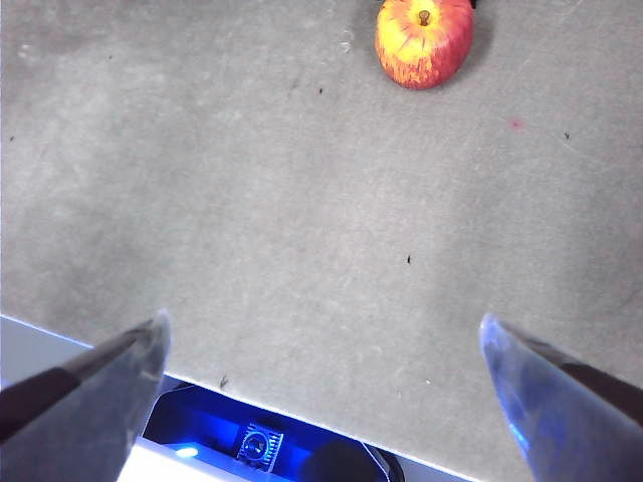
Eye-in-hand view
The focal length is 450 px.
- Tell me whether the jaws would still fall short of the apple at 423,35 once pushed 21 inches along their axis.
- No
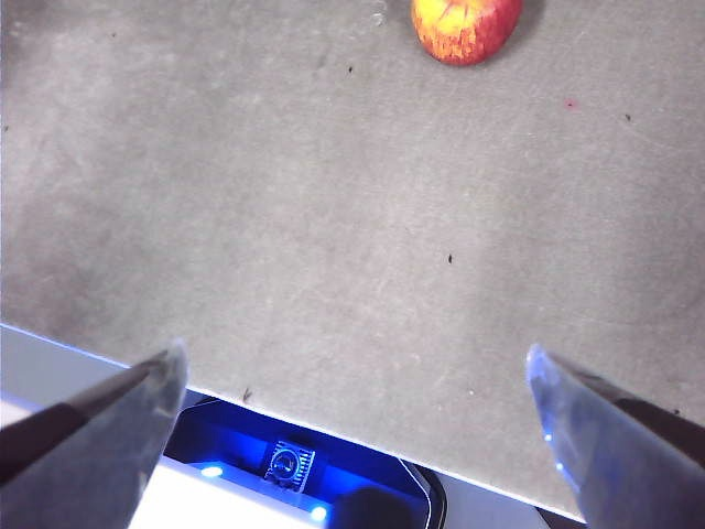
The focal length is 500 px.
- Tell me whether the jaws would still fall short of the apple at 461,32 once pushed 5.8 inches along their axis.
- Yes
